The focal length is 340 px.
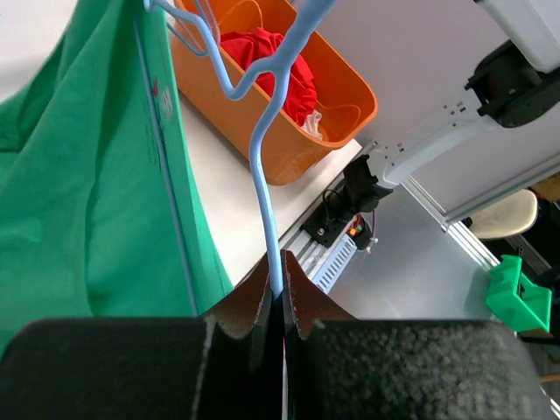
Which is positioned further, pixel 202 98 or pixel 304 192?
pixel 304 192

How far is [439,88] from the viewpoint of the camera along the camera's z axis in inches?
30.20

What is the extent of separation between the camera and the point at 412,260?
0.789 m

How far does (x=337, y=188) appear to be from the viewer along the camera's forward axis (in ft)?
2.449

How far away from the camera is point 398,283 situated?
2.404 feet

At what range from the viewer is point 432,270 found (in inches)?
31.80

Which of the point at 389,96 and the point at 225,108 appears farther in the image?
the point at 389,96

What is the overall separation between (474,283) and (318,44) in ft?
2.271

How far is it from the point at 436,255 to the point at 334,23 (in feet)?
2.003

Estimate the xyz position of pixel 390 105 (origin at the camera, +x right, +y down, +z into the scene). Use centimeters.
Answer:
(27.0, -27.3, 84.9)

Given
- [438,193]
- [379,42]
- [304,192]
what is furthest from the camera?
[438,193]

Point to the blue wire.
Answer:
(256, 166)

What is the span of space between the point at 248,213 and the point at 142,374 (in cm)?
59.5

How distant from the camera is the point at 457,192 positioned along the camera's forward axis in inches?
34.80

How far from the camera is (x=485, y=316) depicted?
825 mm

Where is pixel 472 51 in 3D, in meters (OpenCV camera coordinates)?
(0.390, -0.336, 0.695)

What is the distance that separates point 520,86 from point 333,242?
1.275 feet

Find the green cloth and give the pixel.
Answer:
(79, 192)

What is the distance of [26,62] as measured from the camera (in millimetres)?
542
